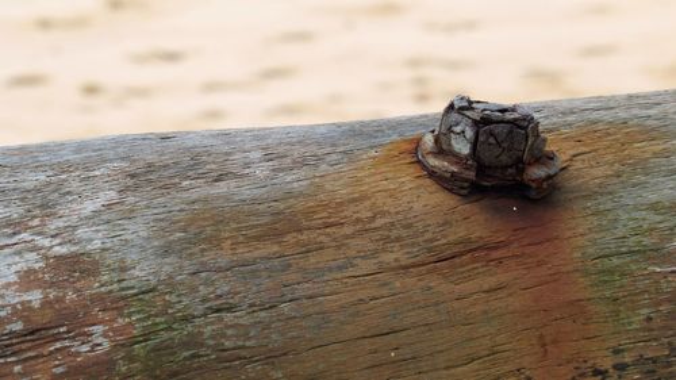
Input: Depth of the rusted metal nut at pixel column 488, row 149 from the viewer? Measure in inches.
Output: 20.2in
